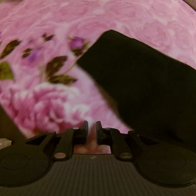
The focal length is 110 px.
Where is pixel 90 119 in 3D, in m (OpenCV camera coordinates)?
(-0.012, 0.034, 0.177)

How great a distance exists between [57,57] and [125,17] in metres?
0.192

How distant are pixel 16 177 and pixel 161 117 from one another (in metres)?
0.209

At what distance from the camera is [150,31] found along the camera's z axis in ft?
0.727

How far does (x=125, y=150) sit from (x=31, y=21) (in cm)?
32.0

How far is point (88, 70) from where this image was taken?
0.188 m

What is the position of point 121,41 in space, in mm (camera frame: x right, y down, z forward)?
(47, -112, 201)

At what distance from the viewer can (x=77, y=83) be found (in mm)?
183

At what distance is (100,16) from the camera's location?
0.214 m

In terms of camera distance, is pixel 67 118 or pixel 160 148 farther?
pixel 67 118

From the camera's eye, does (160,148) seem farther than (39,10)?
No

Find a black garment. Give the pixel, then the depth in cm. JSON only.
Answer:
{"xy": [141, 78], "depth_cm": 18.8}

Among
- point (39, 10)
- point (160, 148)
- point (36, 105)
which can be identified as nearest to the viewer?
point (160, 148)

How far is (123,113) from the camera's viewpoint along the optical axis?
0.605ft

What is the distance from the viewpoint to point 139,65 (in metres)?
0.192

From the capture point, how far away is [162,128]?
0.175 metres

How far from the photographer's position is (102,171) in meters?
0.050

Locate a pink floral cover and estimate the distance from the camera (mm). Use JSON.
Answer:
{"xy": [47, 99], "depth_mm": 174}

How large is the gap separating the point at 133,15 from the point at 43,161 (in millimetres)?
332
